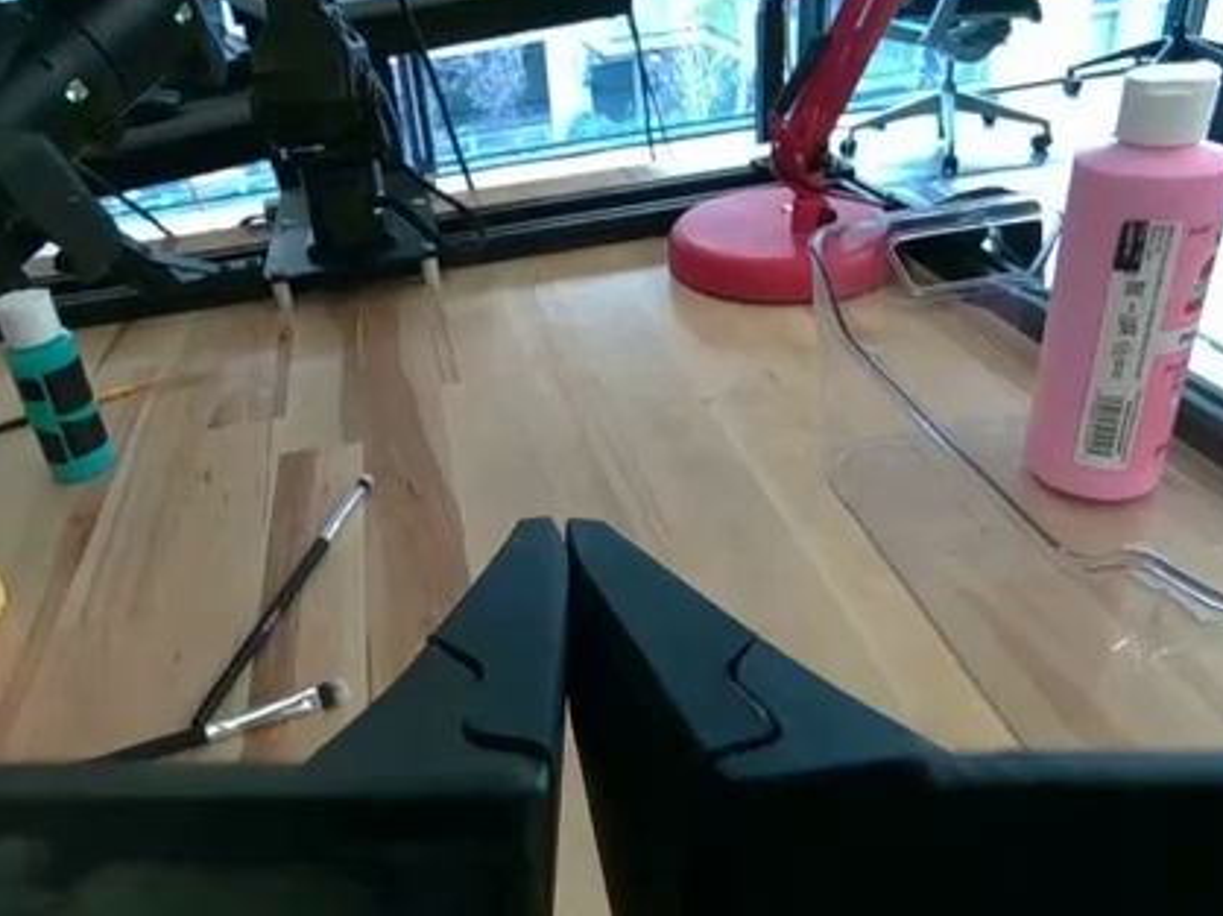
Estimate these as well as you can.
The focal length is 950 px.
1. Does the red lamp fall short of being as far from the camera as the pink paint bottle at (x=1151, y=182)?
No.
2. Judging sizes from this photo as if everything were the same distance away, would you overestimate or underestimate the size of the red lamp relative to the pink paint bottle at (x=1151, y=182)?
Underestimate.
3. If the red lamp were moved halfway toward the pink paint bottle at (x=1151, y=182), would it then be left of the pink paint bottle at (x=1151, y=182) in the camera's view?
Yes.
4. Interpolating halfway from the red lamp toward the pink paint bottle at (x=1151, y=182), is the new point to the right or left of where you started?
Right.
